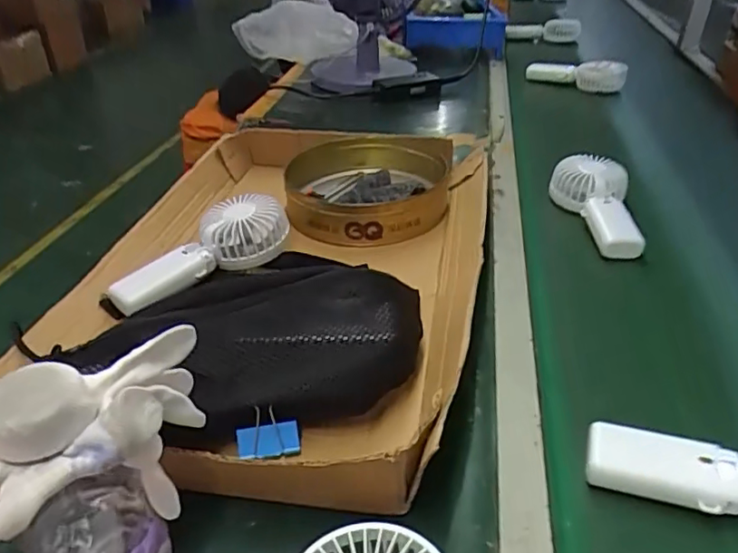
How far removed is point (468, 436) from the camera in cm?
40.9

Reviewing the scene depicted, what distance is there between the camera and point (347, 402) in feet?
1.310

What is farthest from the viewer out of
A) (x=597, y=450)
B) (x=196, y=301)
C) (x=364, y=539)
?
(x=196, y=301)

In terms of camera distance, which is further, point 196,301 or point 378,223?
point 378,223

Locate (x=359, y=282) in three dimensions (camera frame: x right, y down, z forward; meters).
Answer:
(-0.008, 0.005, 0.458)

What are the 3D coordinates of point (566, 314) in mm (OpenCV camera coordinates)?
(215, 41, 632)

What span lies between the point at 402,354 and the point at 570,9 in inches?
74.32

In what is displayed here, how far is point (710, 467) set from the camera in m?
0.369

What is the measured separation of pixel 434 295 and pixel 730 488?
26.3cm

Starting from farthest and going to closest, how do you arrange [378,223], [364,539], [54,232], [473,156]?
[54,232] → [473,156] → [378,223] → [364,539]

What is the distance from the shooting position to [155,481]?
297 mm

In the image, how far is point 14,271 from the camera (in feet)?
5.954

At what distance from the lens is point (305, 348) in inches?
16.41

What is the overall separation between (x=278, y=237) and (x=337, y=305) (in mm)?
145

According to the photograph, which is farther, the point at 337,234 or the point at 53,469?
the point at 337,234

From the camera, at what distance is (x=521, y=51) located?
1.466 metres

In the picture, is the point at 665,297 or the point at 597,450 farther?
the point at 665,297

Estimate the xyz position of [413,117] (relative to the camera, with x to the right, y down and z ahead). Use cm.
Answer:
(8.2, -29.0, 105.7)

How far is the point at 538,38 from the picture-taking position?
1.437 m

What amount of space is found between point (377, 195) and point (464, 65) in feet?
2.108

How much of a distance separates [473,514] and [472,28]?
1.119 m

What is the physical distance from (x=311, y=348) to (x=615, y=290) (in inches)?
14.76

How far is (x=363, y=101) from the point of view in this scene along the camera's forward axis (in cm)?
98.1
